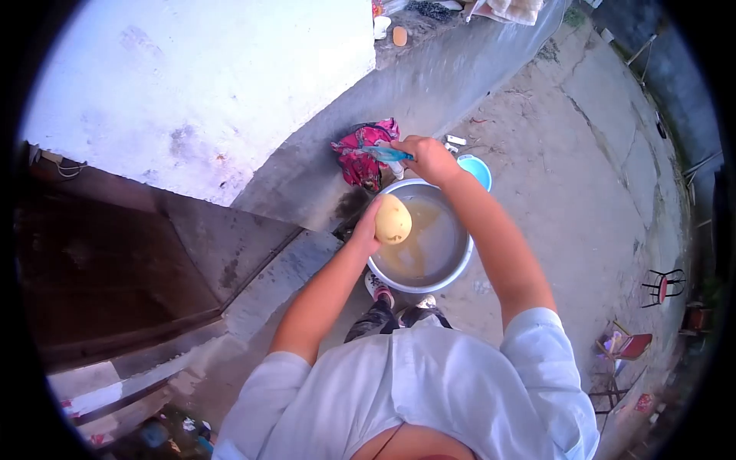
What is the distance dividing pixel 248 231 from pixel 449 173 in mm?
1368

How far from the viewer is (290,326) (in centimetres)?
33.2

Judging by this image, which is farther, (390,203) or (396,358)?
(390,203)

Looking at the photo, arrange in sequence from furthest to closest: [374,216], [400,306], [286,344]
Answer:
[400,306] → [374,216] → [286,344]

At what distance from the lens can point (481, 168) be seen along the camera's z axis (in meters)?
1.24

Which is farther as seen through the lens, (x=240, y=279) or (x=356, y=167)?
(x=240, y=279)

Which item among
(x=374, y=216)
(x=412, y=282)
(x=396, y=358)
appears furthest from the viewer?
(x=412, y=282)

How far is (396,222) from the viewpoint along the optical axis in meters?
0.48

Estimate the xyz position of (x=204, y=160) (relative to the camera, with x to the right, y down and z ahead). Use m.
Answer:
(-0.242, -0.092, 0.266)

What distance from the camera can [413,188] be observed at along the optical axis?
0.86 m

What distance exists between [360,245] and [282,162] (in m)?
0.23

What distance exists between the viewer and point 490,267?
0.30 m

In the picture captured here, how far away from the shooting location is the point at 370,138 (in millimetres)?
432

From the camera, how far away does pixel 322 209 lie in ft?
2.79

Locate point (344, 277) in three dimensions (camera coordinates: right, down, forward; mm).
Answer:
(-51, 96, 415)

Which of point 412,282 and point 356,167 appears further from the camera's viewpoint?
point 412,282

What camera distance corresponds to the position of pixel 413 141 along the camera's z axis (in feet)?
1.21

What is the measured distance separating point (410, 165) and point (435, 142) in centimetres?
6.0

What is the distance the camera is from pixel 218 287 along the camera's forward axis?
132.0 cm

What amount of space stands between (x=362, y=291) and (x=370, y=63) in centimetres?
116.8

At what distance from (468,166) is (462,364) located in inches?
48.02

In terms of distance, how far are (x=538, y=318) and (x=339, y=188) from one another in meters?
0.71

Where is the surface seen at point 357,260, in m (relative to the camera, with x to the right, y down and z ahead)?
(-0.028, 0.068, 0.446)
